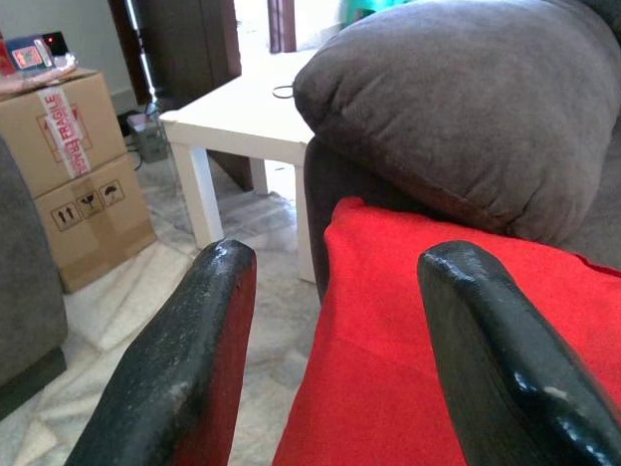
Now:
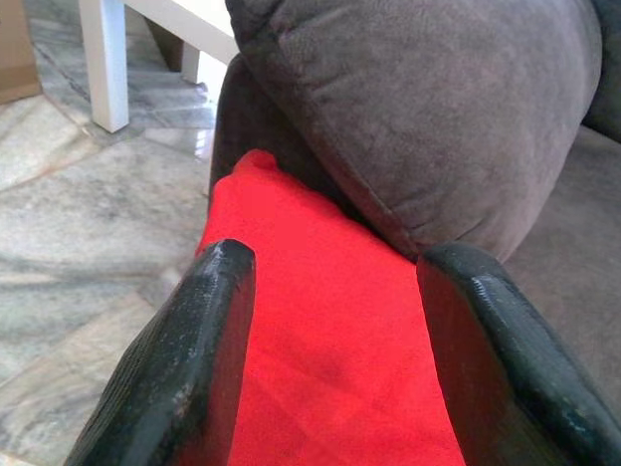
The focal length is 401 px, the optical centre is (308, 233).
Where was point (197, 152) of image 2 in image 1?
[285, 247]
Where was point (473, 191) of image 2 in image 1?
[524, 161]
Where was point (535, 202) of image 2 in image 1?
[587, 157]
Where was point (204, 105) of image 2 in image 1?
[279, 208]
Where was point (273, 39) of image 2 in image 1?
[337, 114]
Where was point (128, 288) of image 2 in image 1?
[261, 374]
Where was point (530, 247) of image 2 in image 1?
[609, 203]
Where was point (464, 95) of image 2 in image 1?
[487, 96]
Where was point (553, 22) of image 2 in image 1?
[544, 28]
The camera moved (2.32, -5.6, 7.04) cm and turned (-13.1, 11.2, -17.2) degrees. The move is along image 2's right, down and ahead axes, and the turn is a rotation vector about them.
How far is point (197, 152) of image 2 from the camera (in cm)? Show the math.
In image 1: (285, 247)
Lens distortion: small
With the camera's turn undone = (285, 247) rotated by (13.1, -11.2, 17.2) degrees = (215, 134)
Disparity in x = 215 - 197 = 18 px
Pixels from centre = 215 - 308 = -93 px
Depth = (focal length * move right - pixels from centre * move ahead) / disparity = (401 * 2.32 - (-93) * 7.04) / 18 = (930.32 - (-654.72)) / 18 = 1585.04 / 18 = 88.1 cm
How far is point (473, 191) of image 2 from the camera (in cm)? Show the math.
In image 1: (524, 161)
Lens distortion: small
With the camera's turn undone = (524, 161) rotated by (13.1, -11.2, 17.2) degrees = (464, 128)
Disparity in y = 128 - 191 = -63 px
Pixels from centre = 128 - 233 = -105 px
Depth = (focal length * move down - pixels from centre * move ahead) / disparity = (401 * (-5.6) - (-105) * 7.04) / (-63) = (-2245.6 - (-739.2)) / (-63) = -1506.4 / (-63) = 23.9 cm
